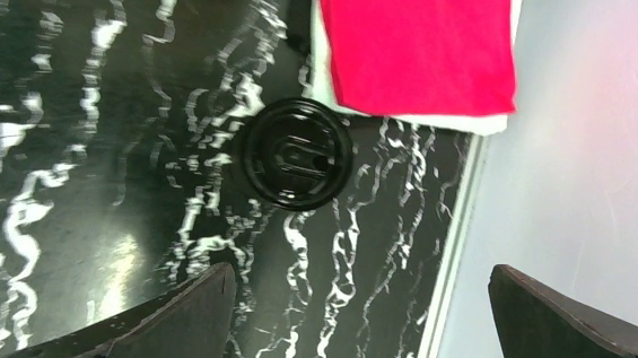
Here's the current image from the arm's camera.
estimated width of the black lid at 295,150 = 9.1 cm
the pink cloth at 414,11 vs the black lid at 295,150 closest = the black lid
